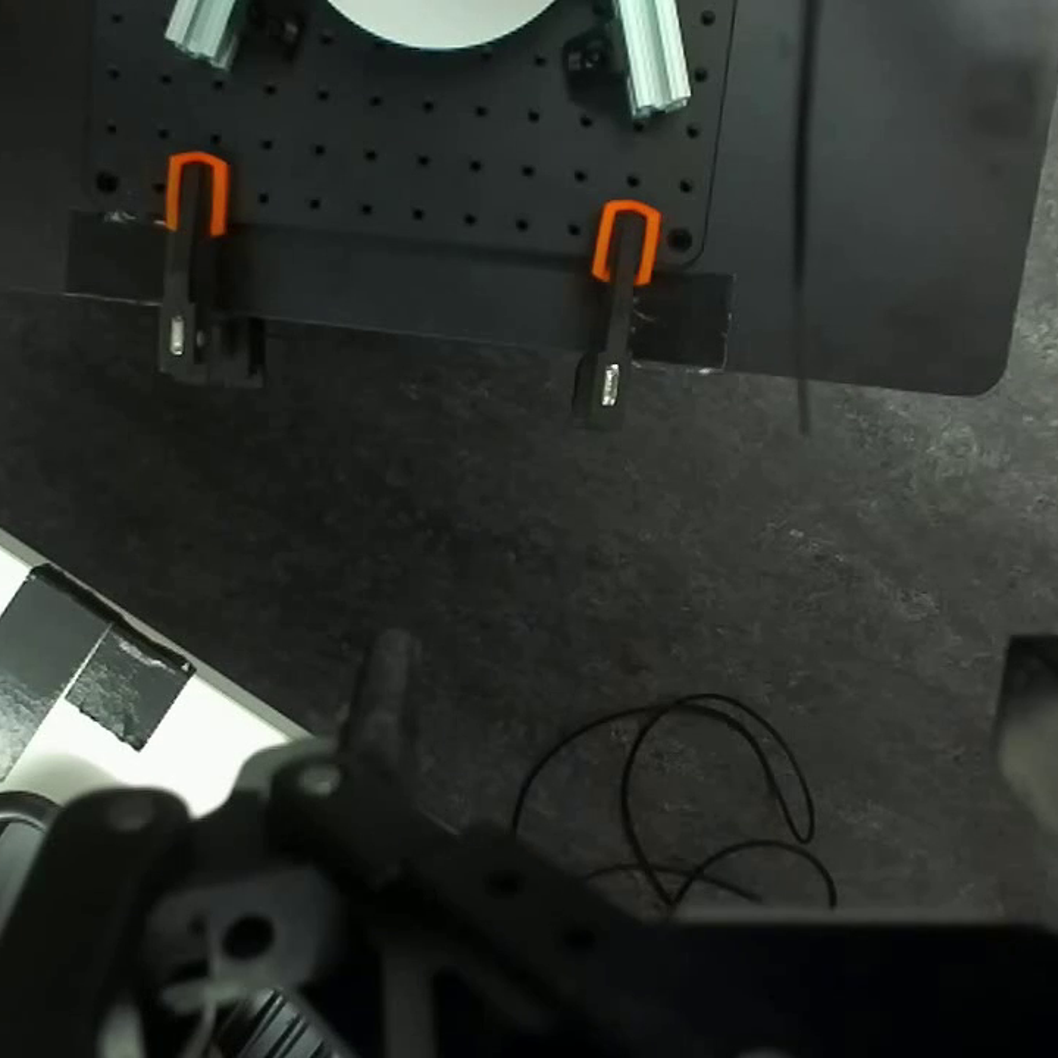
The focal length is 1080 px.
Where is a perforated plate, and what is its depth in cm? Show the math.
Position in the image: (384, 141)
Edges: (92, 87), (715, 134)
Apparent span = sqrt((715 - 92)**2 + (134 - 87)**2) = 625 px
True span ~ 30.1 cm
Distance from the camera = focal length * true span / apparent span = 1080 * 30.1 / 625 = 52.0 cm
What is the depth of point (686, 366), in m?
0.539
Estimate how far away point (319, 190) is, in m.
0.525
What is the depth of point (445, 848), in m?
0.097
